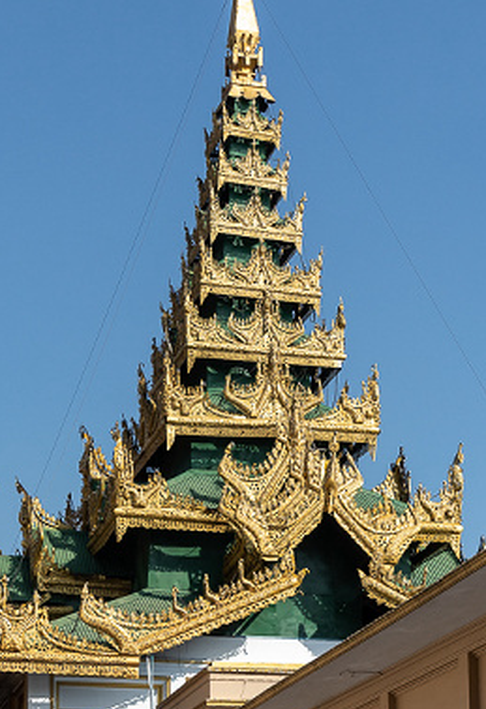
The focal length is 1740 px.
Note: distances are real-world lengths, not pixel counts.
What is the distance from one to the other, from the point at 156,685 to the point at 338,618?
319cm

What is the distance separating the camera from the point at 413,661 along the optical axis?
1384 cm

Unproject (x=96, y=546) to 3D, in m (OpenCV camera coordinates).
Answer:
(-2.31, 3.03, 27.19)

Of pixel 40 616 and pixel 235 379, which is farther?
pixel 235 379

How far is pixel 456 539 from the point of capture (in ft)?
88.0

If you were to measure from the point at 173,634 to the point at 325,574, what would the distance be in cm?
345

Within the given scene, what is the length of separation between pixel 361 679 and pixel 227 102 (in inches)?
792

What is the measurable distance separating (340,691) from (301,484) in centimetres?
969

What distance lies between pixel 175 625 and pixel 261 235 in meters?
10.6

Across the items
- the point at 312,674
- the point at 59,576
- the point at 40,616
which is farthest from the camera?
the point at 59,576

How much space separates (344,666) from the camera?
46.9ft

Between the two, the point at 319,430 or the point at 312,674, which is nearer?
the point at 312,674

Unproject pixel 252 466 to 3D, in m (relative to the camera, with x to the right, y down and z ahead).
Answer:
(0.15, 1.78, 27.65)

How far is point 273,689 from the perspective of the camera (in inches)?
618

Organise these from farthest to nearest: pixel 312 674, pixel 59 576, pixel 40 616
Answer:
1. pixel 59 576
2. pixel 40 616
3. pixel 312 674

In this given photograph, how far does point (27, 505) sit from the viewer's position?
27.7 meters

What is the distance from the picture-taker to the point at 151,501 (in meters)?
25.6

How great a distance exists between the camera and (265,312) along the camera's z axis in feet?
98.3

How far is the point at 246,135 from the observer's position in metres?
32.7

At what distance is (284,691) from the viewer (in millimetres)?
15491

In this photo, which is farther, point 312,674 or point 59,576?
point 59,576

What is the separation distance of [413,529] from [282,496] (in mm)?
2048

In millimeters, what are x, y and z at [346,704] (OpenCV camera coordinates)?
(933, 3156, 15523)
